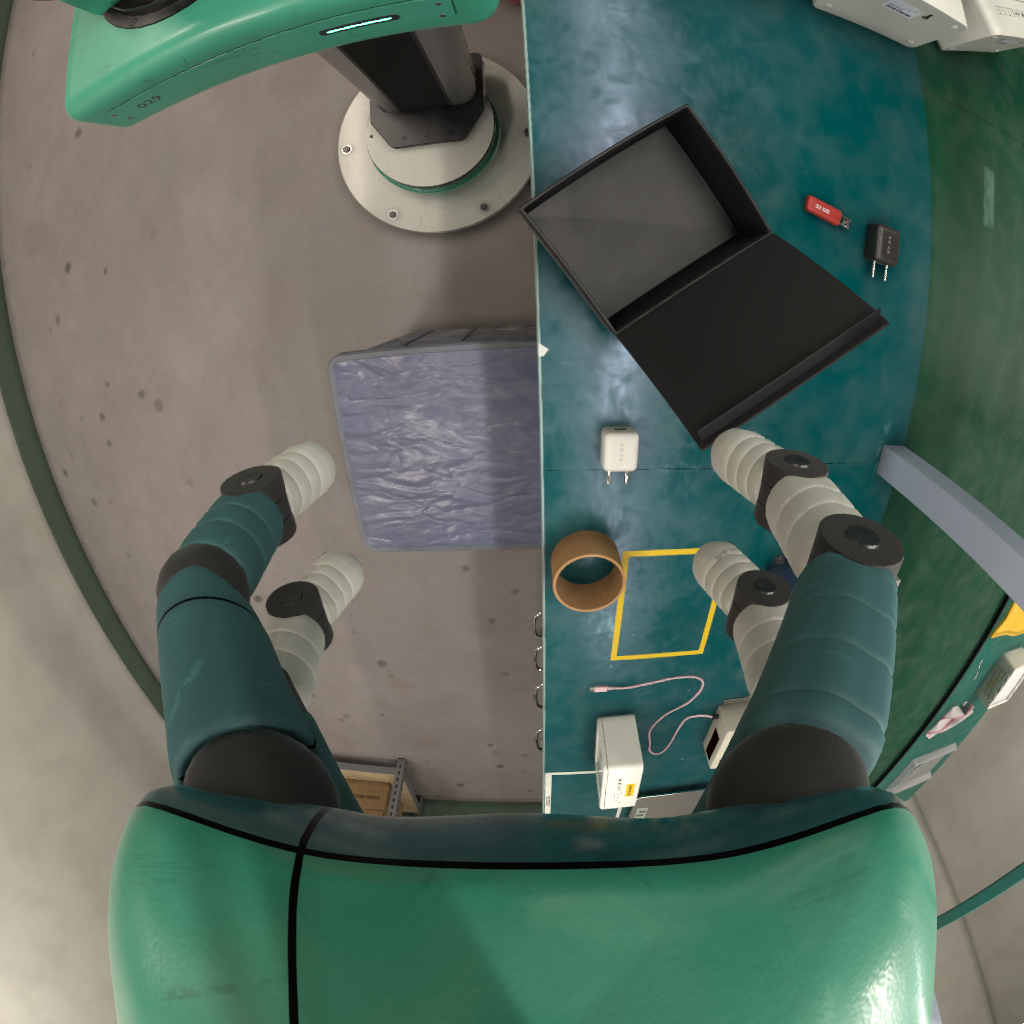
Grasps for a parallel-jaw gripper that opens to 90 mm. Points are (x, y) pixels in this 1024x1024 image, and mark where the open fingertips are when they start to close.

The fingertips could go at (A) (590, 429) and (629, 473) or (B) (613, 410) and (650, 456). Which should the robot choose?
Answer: A

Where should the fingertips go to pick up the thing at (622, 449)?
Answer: [[591, 448], [644, 446]]

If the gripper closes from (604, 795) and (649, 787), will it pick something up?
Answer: No

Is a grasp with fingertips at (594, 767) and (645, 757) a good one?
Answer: Yes

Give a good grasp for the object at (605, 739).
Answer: [[593, 774], [646, 758]]

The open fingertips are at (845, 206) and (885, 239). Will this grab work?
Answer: No

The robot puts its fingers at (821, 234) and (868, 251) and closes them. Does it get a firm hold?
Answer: No

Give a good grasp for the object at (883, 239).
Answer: [[866, 215], [884, 286]]

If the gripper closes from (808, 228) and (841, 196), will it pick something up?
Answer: Yes

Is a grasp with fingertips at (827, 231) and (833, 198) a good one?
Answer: Yes

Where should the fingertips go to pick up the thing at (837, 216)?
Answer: [[823, 231], [830, 195]]

